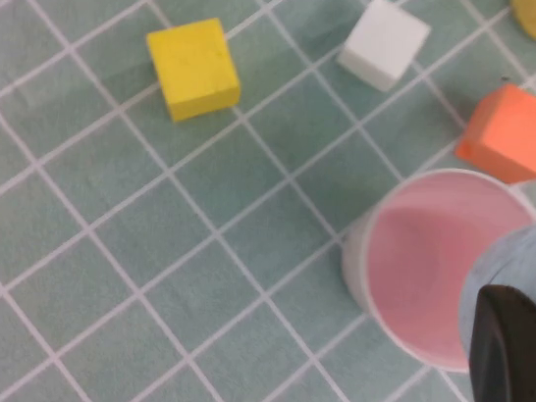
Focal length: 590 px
Hey, how wide's the white cube at pixel (x=389, y=36)? No need to be exact. -> approximately 35 millimetres
Can I get the width of the yellow cube at pixel (x=198, y=80)? No need to be exact. -> approximately 36 millimetres
